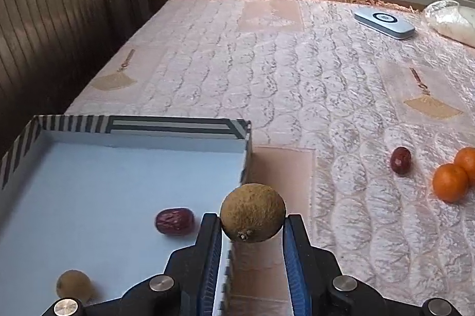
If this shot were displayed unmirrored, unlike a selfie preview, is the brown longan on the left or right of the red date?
right
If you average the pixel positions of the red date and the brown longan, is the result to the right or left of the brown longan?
left
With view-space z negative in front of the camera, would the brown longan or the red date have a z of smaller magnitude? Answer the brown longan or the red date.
the brown longan
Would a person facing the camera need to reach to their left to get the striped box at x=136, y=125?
no
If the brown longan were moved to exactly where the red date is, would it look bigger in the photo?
no
